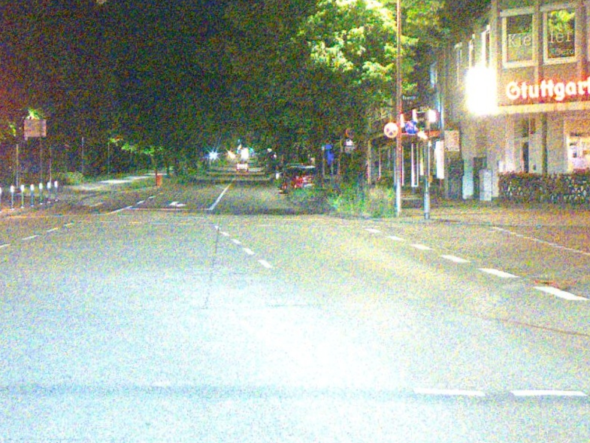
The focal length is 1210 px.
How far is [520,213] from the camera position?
35902 mm

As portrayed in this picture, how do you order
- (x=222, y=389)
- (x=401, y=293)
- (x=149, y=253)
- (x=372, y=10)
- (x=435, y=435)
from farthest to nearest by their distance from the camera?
(x=372, y=10) → (x=149, y=253) → (x=401, y=293) → (x=222, y=389) → (x=435, y=435)

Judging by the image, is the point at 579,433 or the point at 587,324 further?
the point at 587,324

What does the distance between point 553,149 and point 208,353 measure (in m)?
34.1

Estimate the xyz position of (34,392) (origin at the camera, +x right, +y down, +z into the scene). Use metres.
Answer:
(-1.72, 1.08, 7.99)

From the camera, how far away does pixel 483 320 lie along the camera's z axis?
12363mm

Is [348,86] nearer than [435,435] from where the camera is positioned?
No

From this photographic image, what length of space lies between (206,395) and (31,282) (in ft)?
25.7

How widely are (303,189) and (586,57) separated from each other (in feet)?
69.7

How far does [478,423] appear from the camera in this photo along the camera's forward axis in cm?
748

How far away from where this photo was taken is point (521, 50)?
40535mm

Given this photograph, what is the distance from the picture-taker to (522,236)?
27392 mm

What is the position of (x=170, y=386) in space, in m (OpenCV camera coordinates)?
(-0.84, 1.07, 8.27)

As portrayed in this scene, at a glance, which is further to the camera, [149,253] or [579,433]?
[149,253]

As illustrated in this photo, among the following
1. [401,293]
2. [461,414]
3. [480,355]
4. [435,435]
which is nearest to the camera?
[435,435]

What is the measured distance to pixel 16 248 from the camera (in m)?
21.9

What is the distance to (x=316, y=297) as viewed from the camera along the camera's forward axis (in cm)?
1427

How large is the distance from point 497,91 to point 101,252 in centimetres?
2257

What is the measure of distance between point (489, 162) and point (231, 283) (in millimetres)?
34616

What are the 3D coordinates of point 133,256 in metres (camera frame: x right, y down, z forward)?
(-2.74, 0.57, 20.45)

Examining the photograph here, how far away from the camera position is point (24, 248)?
2184 cm

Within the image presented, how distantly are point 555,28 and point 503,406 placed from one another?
33.5 metres

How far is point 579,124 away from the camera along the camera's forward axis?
144 ft
